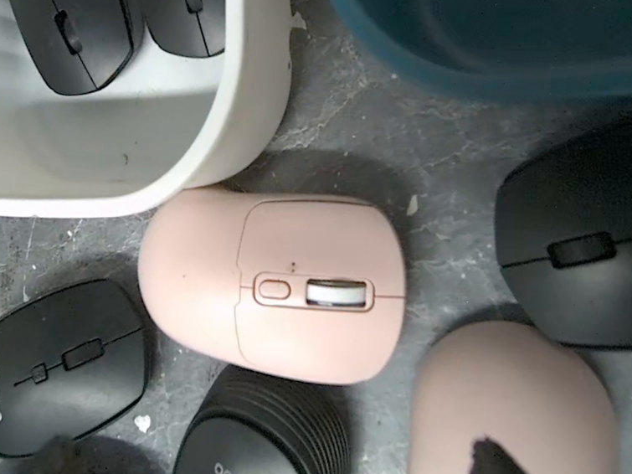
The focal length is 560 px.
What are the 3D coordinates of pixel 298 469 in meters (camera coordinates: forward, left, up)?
(0.197, 0.007, -0.069)

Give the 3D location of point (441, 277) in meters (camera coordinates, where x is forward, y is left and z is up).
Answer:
(0.202, -0.042, -0.012)

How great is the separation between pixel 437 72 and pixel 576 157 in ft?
0.184

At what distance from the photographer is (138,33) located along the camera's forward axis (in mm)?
225

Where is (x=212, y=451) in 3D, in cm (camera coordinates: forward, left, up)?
(20.4, 3.7, -6.7)

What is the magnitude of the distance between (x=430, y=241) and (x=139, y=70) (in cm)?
14.2

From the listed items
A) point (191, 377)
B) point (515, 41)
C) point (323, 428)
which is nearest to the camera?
point (515, 41)

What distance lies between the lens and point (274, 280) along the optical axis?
0.186 metres

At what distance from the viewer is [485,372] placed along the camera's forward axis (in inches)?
7.04

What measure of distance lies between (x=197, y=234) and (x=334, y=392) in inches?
2.94

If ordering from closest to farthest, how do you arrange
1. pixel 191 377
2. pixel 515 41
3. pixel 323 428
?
pixel 515 41, pixel 323 428, pixel 191 377

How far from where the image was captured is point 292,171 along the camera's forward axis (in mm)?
219

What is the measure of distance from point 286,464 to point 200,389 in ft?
0.195

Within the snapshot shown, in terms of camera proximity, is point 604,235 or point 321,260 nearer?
point 604,235

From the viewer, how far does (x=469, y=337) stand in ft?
0.613

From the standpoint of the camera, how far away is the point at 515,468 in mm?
92

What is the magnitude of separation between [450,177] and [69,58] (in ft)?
0.536

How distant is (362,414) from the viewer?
0.215 meters

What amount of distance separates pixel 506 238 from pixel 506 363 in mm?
34

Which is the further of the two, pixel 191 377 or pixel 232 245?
pixel 191 377

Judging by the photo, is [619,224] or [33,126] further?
[33,126]

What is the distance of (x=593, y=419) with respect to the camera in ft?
0.574

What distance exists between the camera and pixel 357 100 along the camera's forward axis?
0.208 meters
